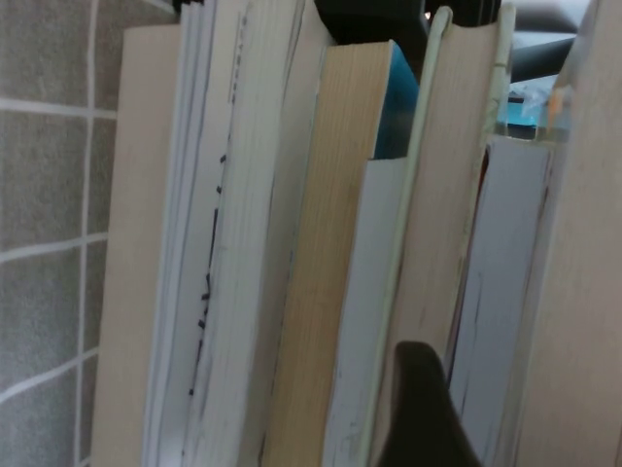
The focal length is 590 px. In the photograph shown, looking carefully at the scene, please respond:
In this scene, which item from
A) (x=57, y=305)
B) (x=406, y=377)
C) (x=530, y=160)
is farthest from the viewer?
(x=57, y=305)

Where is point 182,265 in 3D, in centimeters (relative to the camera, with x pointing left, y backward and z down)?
(3.7, -17.3, 0.7)

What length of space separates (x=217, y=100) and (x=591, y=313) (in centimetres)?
11.4

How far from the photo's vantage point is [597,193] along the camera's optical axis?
0.439ft

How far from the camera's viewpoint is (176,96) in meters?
0.169

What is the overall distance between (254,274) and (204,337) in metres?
0.026

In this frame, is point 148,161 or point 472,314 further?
point 148,161

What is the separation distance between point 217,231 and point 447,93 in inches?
3.10

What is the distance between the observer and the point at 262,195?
0.586 ft

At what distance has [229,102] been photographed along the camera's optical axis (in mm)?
175

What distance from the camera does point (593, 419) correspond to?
0.133m

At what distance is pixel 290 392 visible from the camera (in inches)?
8.12

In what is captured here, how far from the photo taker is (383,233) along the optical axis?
0.590 feet

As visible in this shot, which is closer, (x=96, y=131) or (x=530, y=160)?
(x=530, y=160)

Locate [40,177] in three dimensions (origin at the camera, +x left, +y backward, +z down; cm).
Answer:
(7.9, -17.4, -1.9)

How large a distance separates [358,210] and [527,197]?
0.057 m

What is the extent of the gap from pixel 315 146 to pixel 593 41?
9.3 centimetres

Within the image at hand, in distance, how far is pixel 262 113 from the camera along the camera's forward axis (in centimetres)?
17.7

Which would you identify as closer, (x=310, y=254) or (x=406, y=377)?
(x=406, y=377)

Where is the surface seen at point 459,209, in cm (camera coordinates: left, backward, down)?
(-4.2, -16.4, -0.9)

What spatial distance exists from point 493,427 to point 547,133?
0.077 m

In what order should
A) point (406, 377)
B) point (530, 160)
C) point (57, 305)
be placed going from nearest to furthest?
point (406, 377), point (530, 160), point (57, 305)

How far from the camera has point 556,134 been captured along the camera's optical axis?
0.145m
